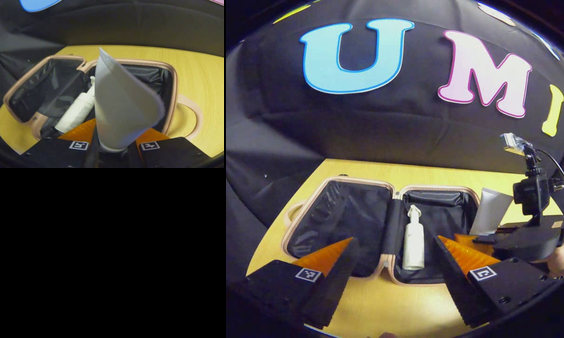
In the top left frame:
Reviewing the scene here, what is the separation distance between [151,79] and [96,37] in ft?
1.090

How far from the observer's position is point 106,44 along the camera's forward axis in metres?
0.451

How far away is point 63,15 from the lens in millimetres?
304

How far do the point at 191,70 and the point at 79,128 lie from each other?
0.358m

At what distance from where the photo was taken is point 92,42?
1.507ft

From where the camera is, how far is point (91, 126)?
0.362ft

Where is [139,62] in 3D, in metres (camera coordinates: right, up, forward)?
(0.065, 0.058, 0.237)

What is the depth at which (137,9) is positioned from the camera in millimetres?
227

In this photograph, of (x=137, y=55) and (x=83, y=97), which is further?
(x=137, y=55)

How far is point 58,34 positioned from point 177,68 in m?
0.585

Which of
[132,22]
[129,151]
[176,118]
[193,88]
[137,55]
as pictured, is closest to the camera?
[129,151]

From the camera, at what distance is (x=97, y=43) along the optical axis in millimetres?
460

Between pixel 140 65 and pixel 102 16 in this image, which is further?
pixel 102 16

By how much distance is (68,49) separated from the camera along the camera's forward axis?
51.8 centimetres

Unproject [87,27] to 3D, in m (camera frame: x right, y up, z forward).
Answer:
(-0.104, 0.272, 0.364)

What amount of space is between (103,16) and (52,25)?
294 millimetres

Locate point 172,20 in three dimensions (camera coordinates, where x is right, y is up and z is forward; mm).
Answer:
(193, 232, 213)

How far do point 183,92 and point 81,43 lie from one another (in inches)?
20.16

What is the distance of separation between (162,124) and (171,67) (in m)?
0.136

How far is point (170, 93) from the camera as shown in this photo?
0.167 m

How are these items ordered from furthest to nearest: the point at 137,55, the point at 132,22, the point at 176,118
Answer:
the point at 137,55, the point at 132,22, the point at 176,118

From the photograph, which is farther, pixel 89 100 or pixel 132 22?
pixel 132 22

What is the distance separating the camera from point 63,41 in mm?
501
